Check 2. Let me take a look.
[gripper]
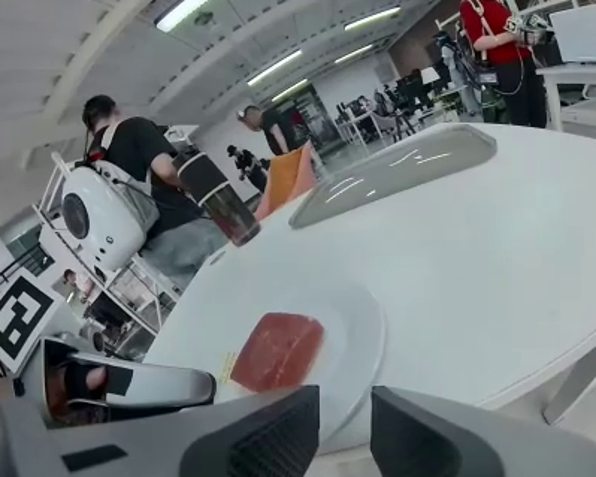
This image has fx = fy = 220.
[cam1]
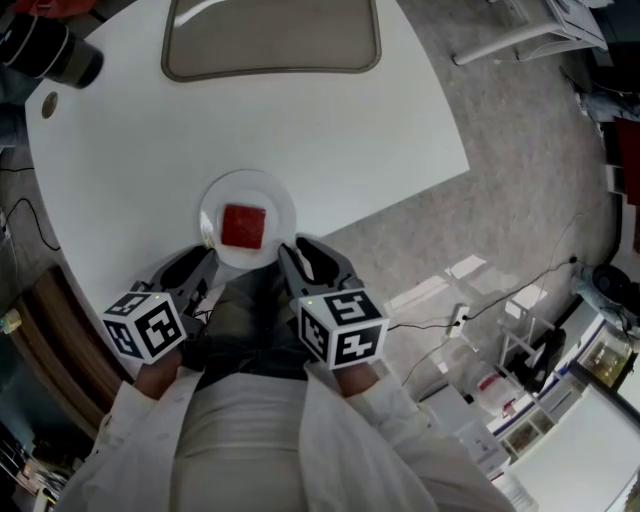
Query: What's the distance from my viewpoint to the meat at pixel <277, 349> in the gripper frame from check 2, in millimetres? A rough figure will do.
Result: 144 millimetres
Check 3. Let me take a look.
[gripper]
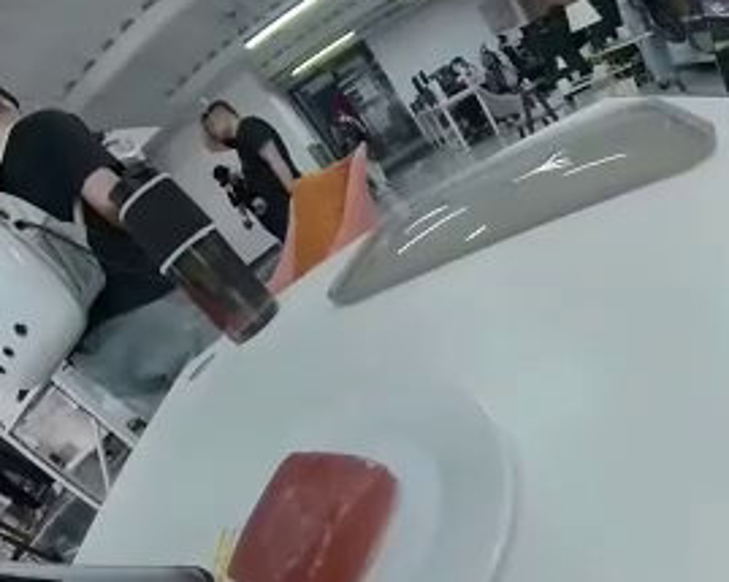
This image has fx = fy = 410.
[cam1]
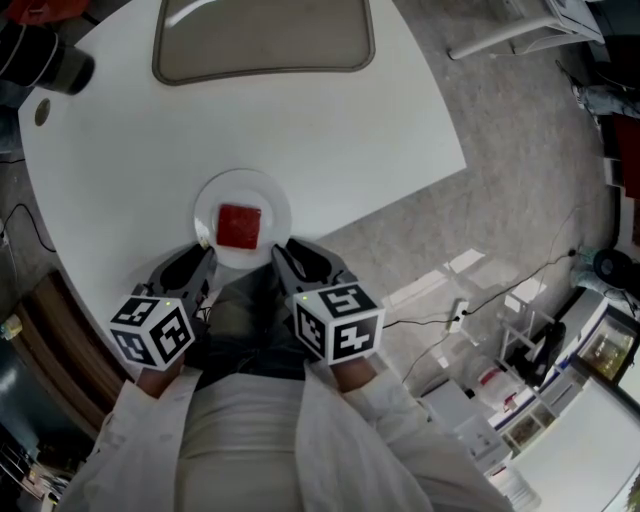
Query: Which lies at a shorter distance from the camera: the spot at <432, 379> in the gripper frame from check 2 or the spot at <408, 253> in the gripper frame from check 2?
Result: the spot at <432, 379> in the gripper frame from check 2
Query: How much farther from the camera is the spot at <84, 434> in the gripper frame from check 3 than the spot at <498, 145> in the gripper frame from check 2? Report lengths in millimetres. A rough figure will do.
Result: 1497 millimetres
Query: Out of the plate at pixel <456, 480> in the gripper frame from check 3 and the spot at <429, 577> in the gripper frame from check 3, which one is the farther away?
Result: the plate at pixel <456, 480> in the gripper frame from check 3
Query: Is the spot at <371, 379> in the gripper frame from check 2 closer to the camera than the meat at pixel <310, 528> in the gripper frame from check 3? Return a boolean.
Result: true
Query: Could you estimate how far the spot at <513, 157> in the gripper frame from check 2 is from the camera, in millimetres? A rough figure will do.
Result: 200 millimetres
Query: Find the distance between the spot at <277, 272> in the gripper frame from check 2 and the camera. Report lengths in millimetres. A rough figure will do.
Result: 314 millimetres
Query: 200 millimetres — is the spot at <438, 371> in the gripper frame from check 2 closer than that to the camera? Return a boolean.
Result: true
